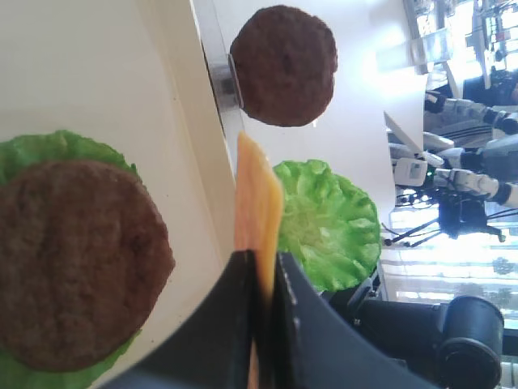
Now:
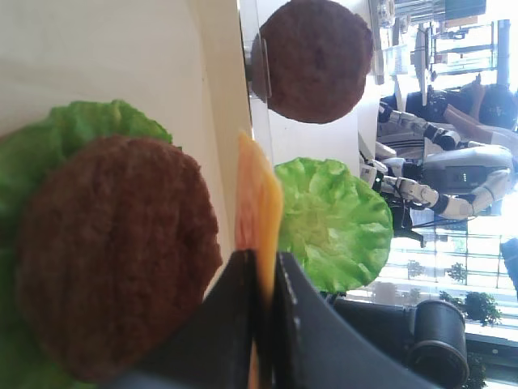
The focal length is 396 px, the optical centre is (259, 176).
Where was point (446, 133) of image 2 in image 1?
[508, 116]
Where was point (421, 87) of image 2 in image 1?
[483, 70]
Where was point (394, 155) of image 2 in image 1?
[451, 145]
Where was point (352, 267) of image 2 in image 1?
[347, 264]
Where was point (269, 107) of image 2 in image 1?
[249, 116]
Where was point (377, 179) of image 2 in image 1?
[429, 173]
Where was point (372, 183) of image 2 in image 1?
[424, 178]
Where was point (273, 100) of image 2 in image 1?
[251, 109]
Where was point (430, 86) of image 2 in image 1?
[493, 67]
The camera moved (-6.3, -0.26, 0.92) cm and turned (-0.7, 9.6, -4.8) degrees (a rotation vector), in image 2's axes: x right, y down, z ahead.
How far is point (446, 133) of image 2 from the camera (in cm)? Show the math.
In image 1: (508, 116)
Lens distortion: small
Corrected for the turn = (508, 116) rotated by (0.7, -9.6, 4.8) degrees = (428, 133)
Parallax in x = 428 - 446 = -18 px
Pixels from centre = 428 - 259 = 169 px
Depth = (focal length * move right - pixels from centre * move ahead) / parallax = (396 * (-6.3) - 169 * 0.92) / (-18) = (-2494.8 - 155.48) / (-18) = -2650.28 / (-18) = 147.2 cm
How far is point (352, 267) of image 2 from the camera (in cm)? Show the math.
In image 1: (347, 264)
Lens distortion: small
Corrected for the turn = (347, 264) rotated by (0.7, -9.6, 4.8) degrees = (272, 261)
Parallax in x = 272 - 352 = -80 px
Pixels from centre = 272 - 259 = 13 px
Depth = (focal length * move right - pixels from centre * move ahead) / parallax = (396 * (-6.3) - 13 * 0.92) / (-80) = (-2494.8 - 11.96) / (-80) = -2506.76 / (-80) = 31.3 cm
